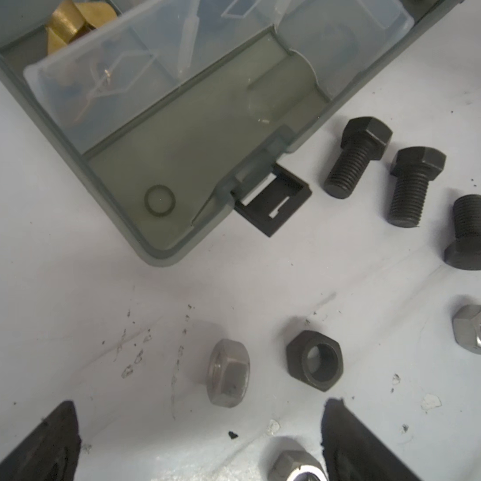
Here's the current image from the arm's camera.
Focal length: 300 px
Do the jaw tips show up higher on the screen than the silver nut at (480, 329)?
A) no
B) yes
A
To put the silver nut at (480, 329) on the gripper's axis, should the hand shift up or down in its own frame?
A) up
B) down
B
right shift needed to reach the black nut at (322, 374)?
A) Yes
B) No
A
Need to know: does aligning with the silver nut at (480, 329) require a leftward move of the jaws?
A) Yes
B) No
B
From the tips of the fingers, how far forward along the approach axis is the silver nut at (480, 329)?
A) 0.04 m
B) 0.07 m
B
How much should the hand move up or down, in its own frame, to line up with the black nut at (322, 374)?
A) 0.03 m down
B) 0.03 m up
A
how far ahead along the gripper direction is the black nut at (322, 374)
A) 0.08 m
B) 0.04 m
B
